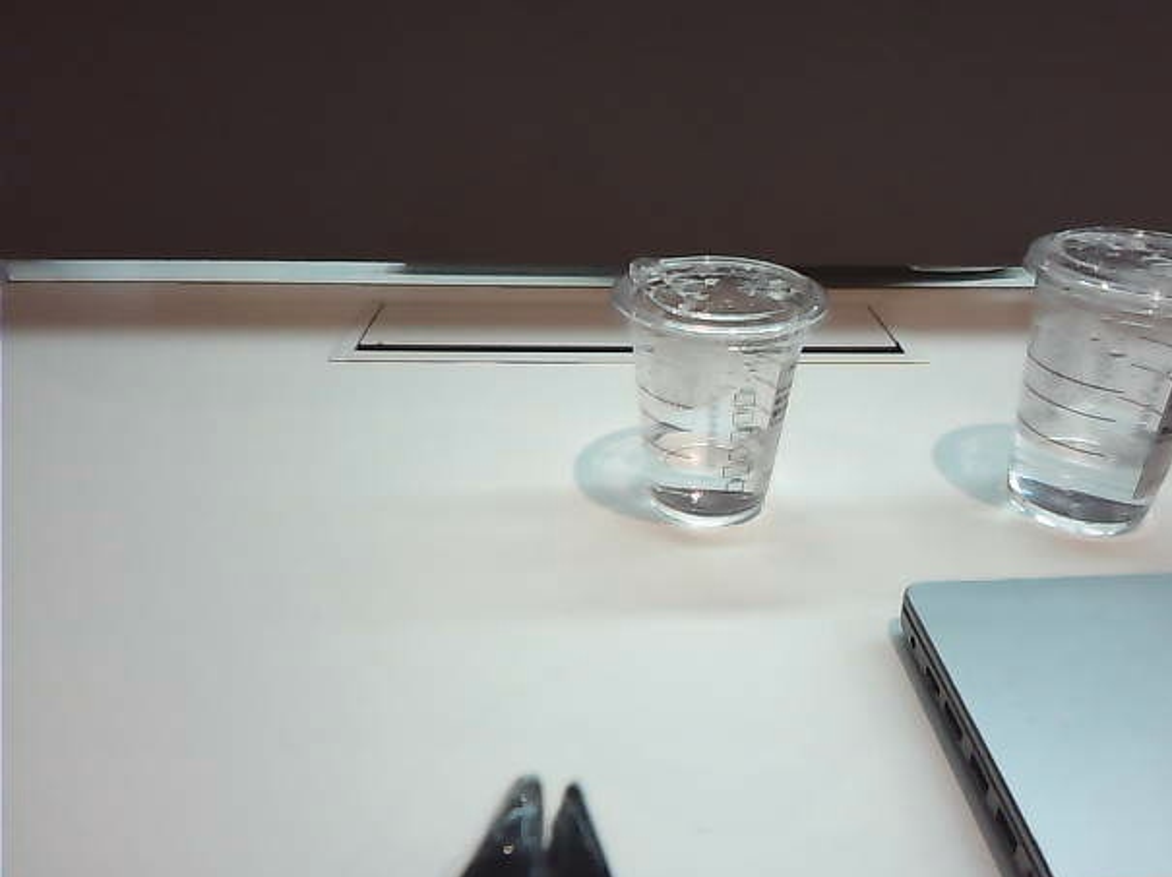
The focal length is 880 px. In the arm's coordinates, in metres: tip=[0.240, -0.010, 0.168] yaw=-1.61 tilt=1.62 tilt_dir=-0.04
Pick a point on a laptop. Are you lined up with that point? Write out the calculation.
Laptop: pixel (1085, 736)
Going straight down, the gripper lands: below the picture
Offset right in the picture ≈ 0.149 m
Offset up in the picture ≈ 0.146 m
Picture right, in the arm's axes = (cos(yaw), sin(yaw)) = (cos(-1.61), sin(-1.61)) = (-0.039, -0.999)
Picture up, in the arm's axes = (-sin(yaw), cos(yaw)) = (0.999, -0.039)
Move = offset right × picture right + offset up × picture up = 0.149 × (-0.039, -0.999) + 0.146 × (0.999, -0.039) = (0.140, -0.155) m
Target = tip + move = (0.240, -0.010) + (0.140, -0.155) = (0.380, -0.165) m
Length of the move = √(0.140² + (-0.155)²) = 0.209 m
Lined up (within 0.02 m)? 0.209 ≥ 0.02, so no
